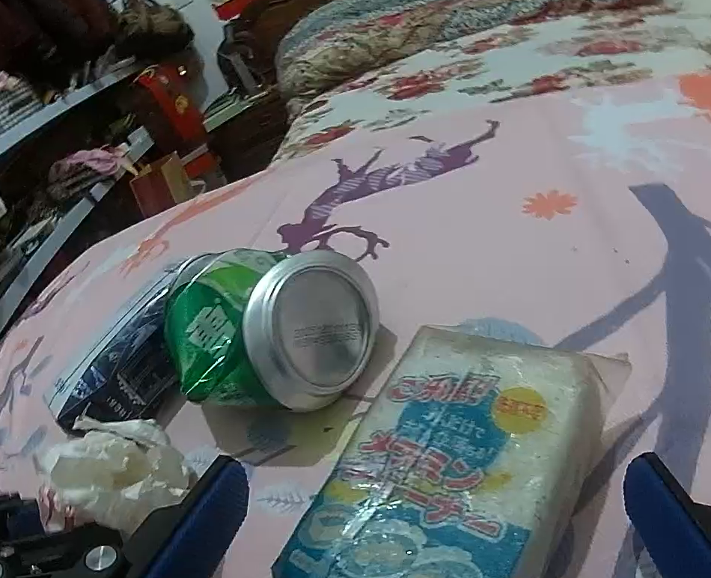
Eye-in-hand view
> Say the depth of point 441,342. No need to be exact.
6 inches from the camera.
> Need depth of point 594,525 from the camera. No need to be exact.
Around 4 inches.
> How far is it from point 581,52 over to point 441,342? No need to be exact.
That's roughly 35 inches.
> Need depth of point 581,52 from the camera. No need to be exact.
I'd say 30 inches.
> Along the viewing direction, how far away is point 626,155? No need to be exact.
The camera is 10 inches from point 626,155.
